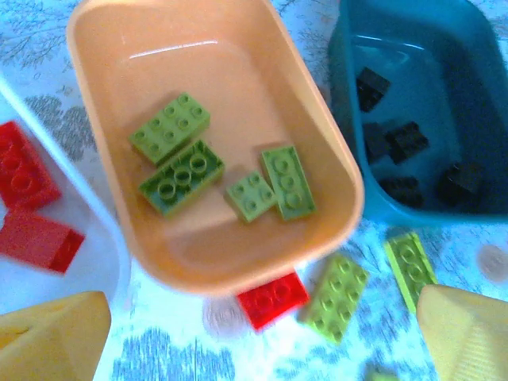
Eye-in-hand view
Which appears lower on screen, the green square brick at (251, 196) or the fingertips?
the fingertips
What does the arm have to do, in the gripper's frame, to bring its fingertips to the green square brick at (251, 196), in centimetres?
0.7 left / 4.0 down / 15.2 forward
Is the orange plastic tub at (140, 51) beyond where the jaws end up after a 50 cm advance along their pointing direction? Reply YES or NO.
NO
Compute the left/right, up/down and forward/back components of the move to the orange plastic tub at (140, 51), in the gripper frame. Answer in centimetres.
11.0 left / 6.4 up / 24.1 forward
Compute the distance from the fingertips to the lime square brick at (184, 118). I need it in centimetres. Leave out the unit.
19.6
